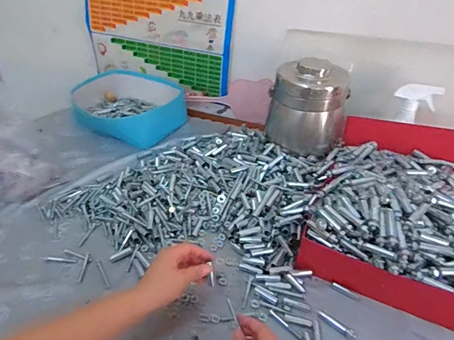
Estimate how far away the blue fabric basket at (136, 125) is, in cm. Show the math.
Edges: (77, 85), (183, 125)
Actual size ≈ 32.5 cm
Size in the image = sqrt((183 - 77)^2 + (125 - 85)^2) = 113 px
Focal length ≈ 350 px
Depth = focal length * actual size / size in the image = 350 * 32.5 / 113 = 100.7 cm
